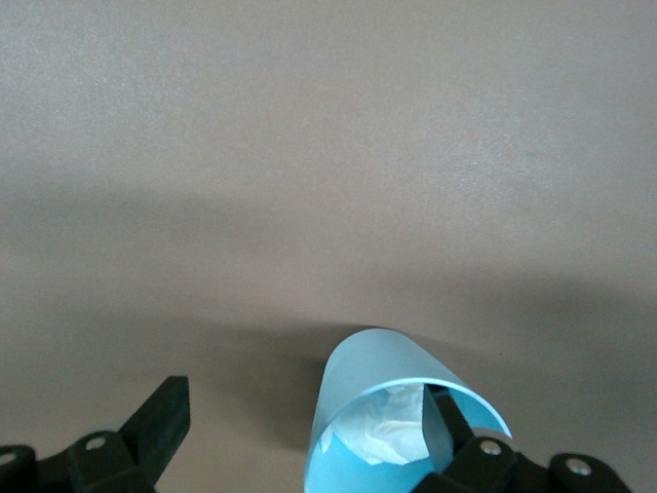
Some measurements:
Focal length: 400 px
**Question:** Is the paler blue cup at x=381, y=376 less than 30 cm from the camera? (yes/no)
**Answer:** yes

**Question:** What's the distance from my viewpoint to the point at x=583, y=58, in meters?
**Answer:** Depth: 0.198 m.

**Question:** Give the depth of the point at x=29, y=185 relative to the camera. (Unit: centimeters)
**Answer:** 19.7 cm.

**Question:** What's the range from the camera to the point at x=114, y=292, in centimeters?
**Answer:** I'd say 20.7 cm.

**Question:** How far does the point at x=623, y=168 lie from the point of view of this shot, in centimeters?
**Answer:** Approximately 20.7 cm.

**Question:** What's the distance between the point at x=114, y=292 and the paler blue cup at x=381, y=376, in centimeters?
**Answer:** It's about 14.7 cm.

